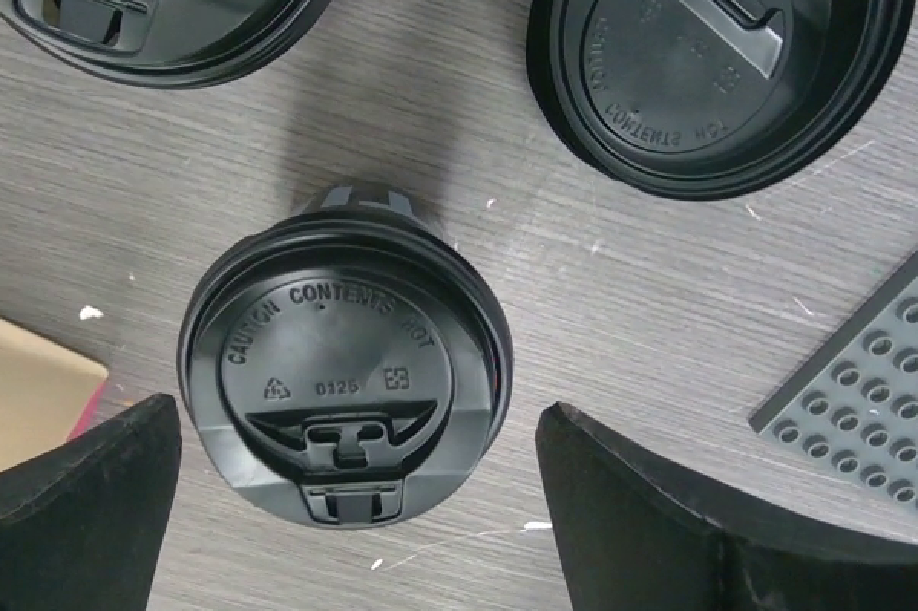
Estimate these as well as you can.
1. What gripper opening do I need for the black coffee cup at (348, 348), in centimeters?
Around 8.4 cm.
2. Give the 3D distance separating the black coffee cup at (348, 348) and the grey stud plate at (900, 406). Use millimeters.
Around 243 mm.
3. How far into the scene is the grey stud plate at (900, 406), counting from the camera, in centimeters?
Around 26.4 cm.
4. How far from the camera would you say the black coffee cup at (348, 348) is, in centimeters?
Around 16.2 cm.
